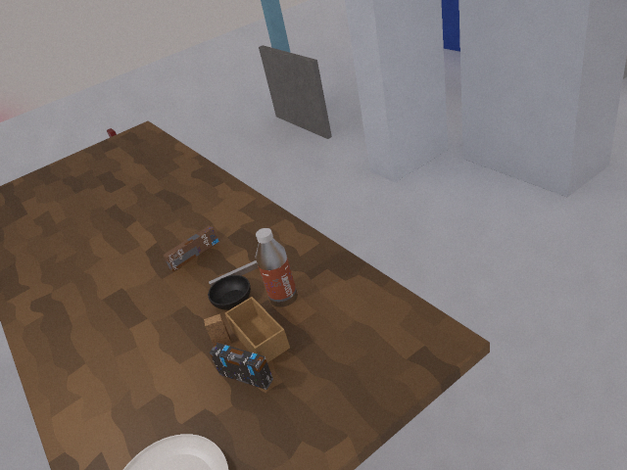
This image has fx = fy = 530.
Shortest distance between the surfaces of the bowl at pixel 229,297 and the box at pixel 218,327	6.0 cm
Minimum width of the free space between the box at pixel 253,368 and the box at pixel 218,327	4.8 cm
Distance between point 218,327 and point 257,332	7.8 cm
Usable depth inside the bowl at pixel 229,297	2.7 cm
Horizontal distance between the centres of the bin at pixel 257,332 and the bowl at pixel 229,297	13.8 cm
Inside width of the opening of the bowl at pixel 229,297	8.3 cm
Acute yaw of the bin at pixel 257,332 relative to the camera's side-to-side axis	55 degrees
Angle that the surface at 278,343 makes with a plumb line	0 degrees
